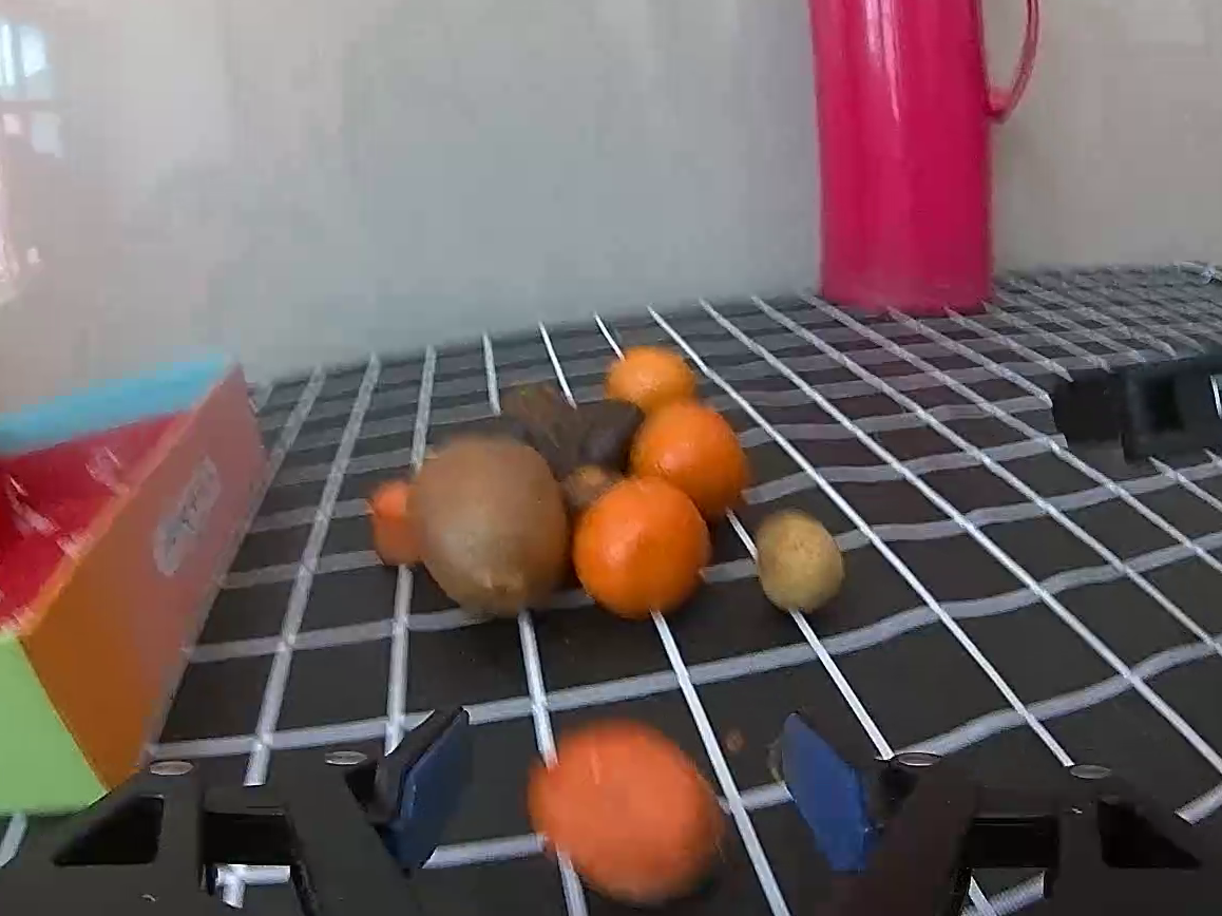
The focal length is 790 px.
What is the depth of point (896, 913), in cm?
6.5
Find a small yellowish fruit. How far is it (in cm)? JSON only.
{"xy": [799, 560], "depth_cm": 22.1}
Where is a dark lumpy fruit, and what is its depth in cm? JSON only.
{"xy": [583, 428], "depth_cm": 30.0}
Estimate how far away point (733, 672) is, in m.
0.213
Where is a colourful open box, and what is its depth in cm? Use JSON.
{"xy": [29, 545], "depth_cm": 31.7}
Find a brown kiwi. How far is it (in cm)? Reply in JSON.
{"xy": [495, 526], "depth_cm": 22.3}
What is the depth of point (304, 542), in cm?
29.9
